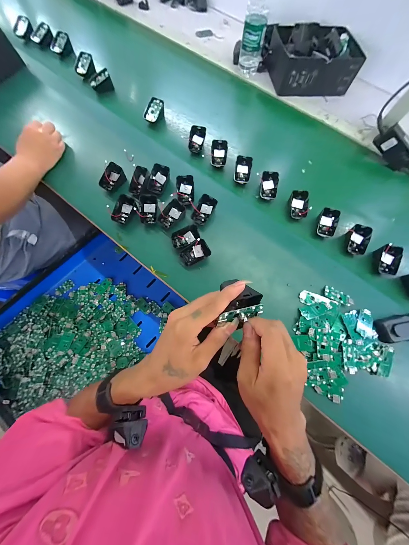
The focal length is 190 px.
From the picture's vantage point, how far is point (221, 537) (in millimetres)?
203

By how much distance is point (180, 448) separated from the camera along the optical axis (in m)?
0.300

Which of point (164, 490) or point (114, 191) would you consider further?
point (114, 191)

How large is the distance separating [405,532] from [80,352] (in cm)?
99.7

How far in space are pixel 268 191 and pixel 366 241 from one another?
0.267 metres

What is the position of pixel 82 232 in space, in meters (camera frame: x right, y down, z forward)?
(-0.408, -0.134, 0.625)

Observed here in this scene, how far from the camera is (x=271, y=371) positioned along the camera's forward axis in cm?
17.9

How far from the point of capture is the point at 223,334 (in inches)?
8.49

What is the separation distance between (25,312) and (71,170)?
47.5 centimetres

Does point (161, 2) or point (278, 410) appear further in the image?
point (161, 2)

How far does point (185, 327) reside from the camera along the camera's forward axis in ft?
0.649

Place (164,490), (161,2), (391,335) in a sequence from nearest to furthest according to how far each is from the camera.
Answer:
(164,490)
(391,335)
(161,2)

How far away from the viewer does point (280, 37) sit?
0.576m

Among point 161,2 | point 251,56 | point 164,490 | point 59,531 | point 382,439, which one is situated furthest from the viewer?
point 161,2

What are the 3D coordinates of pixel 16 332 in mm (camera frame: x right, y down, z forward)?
(-590, 188, 587)

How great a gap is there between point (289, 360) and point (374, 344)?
1.148ft

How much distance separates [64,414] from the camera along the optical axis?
0.277 meters

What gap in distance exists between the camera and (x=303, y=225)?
49.2cm

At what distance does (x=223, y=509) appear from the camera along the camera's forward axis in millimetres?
239

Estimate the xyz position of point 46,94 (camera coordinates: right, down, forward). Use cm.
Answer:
(-54.0, -61.2, 64.0)

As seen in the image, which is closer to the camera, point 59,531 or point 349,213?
point 59,531

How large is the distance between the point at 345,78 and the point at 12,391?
1.366m

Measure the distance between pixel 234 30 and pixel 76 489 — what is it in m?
1.306
